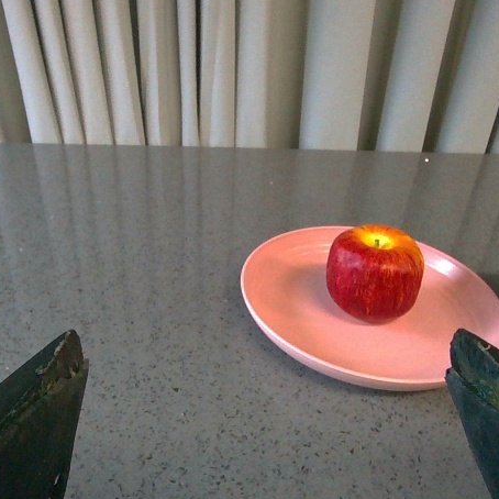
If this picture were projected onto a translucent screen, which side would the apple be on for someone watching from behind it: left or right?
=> Left
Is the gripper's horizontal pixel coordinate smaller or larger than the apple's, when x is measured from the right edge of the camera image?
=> Larger
